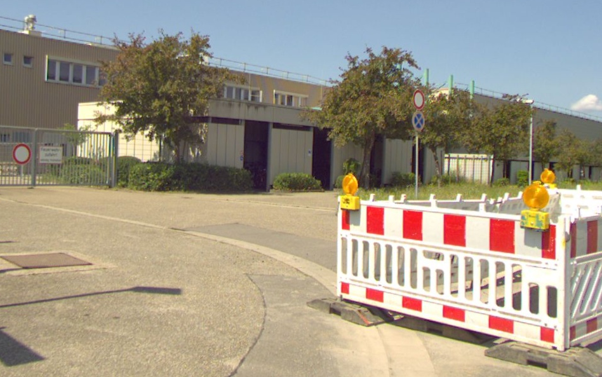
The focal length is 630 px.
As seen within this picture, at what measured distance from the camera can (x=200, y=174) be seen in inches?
933

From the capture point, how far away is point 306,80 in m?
62.2

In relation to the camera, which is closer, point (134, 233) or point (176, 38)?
point (134, 233)

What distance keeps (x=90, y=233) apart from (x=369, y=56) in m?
17.0

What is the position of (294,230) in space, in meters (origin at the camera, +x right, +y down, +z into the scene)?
(-0.14, 0.75, 12.05)

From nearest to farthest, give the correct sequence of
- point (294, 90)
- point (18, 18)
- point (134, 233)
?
point (134, 233)
point (18, 18)
point (294, 90)

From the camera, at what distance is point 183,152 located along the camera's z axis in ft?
83.7

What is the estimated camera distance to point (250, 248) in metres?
9.84

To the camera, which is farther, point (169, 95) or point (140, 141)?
point (140, 141)

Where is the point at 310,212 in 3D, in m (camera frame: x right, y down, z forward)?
(0.21, 0.54, 15.55)

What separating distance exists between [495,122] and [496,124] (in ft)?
1.29

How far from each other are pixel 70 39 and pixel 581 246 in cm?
4136

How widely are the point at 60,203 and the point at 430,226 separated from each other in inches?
477

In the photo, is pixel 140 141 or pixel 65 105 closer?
pixel 140 141

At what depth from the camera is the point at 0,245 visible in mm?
8170

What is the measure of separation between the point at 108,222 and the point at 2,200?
5.11m

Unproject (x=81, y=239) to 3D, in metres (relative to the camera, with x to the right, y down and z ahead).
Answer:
(-3.33, 0.77, 9.28)

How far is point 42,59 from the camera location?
39395 millimetres

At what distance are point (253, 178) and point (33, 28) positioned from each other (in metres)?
21.9

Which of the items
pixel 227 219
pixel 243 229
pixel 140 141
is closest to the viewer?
pixel 243 229

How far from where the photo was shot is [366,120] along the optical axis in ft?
77.3

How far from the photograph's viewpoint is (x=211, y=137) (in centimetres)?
2480

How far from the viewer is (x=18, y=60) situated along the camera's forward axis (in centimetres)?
3806
